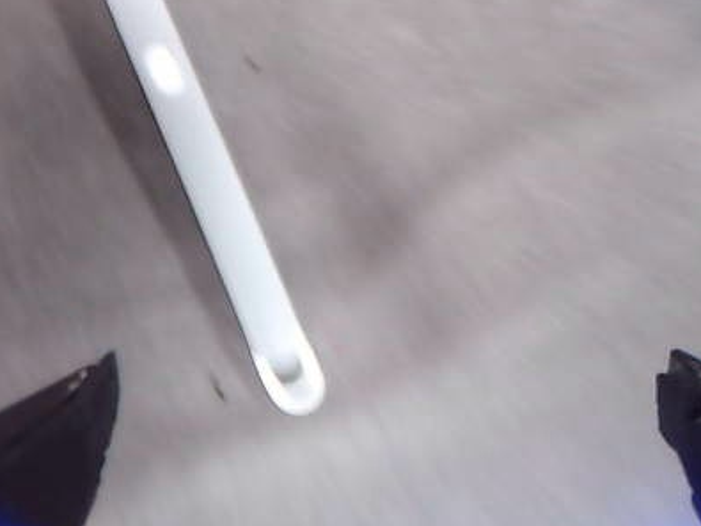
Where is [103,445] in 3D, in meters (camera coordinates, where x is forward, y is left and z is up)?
(0.105, 0.031, -0.023)

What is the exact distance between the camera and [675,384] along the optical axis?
0.347ft

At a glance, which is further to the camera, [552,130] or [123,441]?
[552,130]

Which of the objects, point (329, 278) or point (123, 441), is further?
point (329, 278)

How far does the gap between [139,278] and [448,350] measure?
114mm

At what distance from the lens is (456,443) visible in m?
0.29

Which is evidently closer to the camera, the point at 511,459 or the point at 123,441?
the point at 123,441

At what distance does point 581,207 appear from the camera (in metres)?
0.32

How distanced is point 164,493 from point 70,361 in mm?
182

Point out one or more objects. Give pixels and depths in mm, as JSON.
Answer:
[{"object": "brush", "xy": [192, 146], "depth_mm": 287}]

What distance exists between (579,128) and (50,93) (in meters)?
0.21

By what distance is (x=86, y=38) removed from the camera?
0.999 feet

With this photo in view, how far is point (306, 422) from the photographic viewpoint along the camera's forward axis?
0.29 meters

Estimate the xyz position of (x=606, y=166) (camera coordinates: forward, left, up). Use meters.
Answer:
(0.326, -0.105, 0.040)

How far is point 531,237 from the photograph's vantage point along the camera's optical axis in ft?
1.03

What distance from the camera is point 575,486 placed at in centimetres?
29.5

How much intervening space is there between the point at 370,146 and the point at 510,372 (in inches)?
3.98

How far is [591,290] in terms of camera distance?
0.31 m
